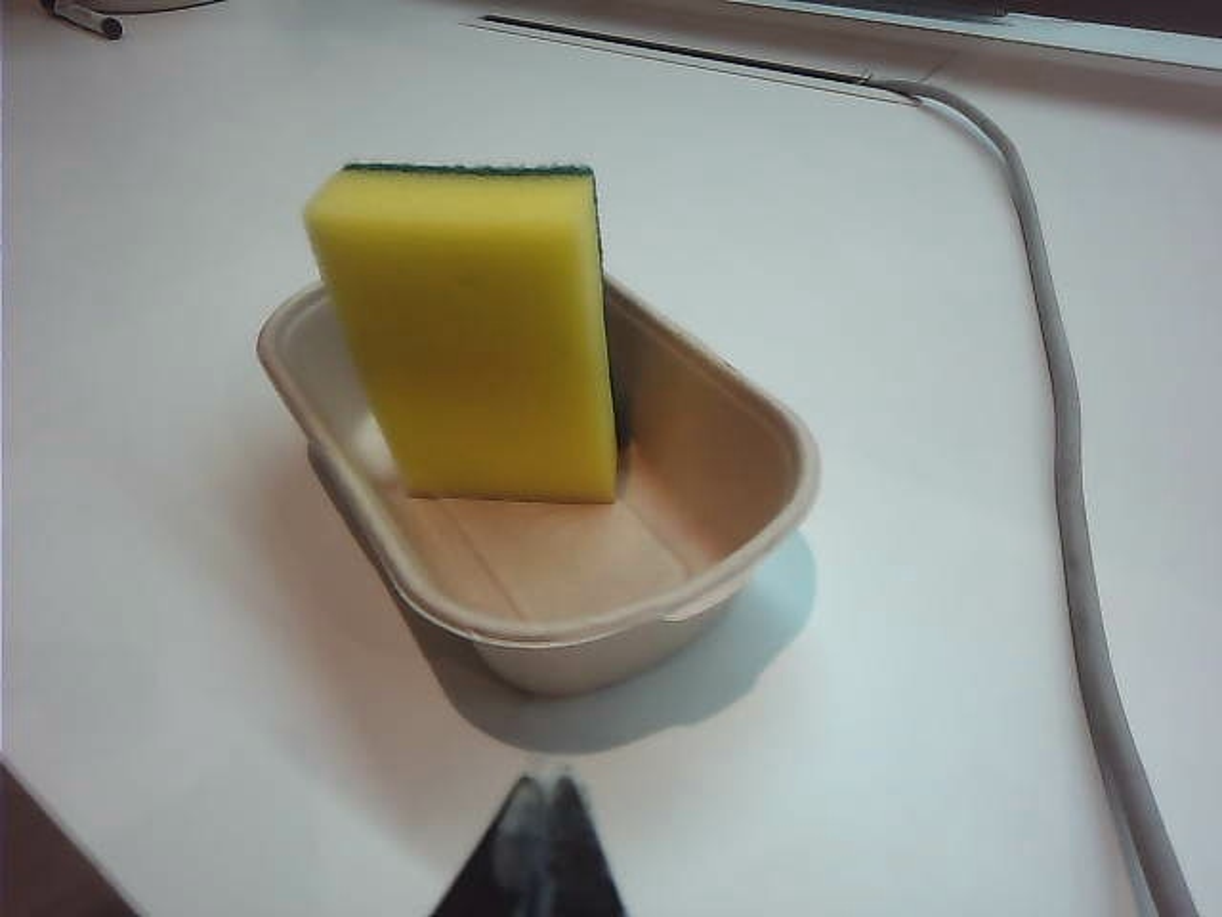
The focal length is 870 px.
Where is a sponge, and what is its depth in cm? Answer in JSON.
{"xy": [461, 272], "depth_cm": 22.0}
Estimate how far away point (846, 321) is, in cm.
35.7
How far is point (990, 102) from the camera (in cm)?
53.1
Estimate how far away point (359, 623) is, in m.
0.250
